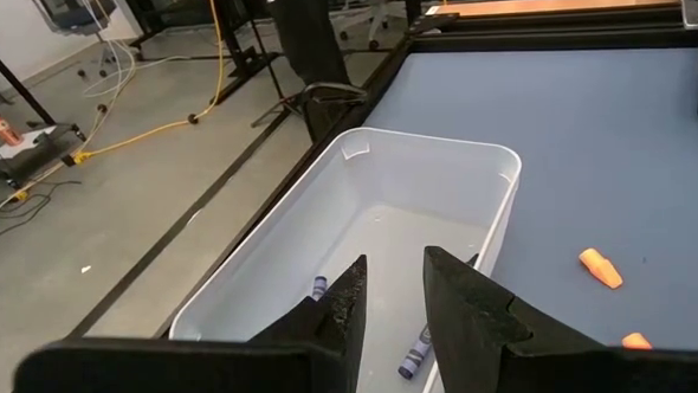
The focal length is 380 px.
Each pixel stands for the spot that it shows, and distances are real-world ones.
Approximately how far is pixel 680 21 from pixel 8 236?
2.650 metres

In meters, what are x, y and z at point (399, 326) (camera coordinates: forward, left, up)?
(0.230, -0.030, -0.078)

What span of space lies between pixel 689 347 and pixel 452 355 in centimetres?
18.6

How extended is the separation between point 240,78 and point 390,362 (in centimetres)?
288.5

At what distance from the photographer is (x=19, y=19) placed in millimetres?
3481

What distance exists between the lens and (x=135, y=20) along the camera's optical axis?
3.879 meters

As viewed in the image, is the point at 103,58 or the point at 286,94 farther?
the point at 103,58

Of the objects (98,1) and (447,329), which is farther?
(98,1)

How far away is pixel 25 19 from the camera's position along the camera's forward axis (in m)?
3.510

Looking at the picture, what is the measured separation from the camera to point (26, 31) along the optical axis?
11.628 feet

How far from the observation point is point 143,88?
3.189 metres

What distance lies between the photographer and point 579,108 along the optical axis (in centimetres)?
34.1

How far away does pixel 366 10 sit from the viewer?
309.5 cm

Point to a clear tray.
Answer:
(359,201)

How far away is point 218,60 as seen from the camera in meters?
3.247

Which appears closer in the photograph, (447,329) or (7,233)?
(447,329)

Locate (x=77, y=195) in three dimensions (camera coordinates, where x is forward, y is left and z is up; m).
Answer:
(2.120, 1.514, 0.003)

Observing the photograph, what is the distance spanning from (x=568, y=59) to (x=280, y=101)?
2.091 m
